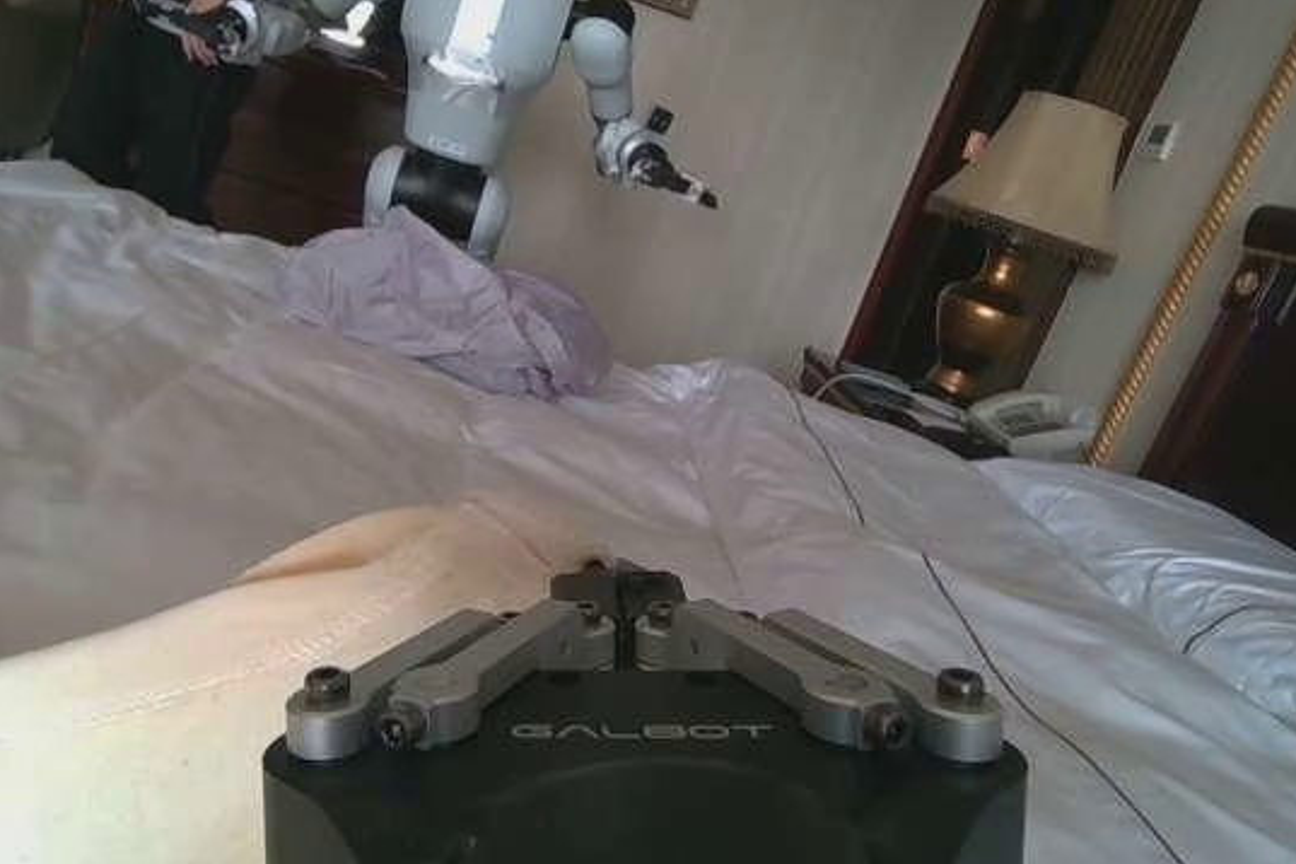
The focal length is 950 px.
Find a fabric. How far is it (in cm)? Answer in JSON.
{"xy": [389, 285], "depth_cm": 123.9}
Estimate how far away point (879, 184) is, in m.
3.441
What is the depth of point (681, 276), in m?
3.509
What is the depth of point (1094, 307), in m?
2.200
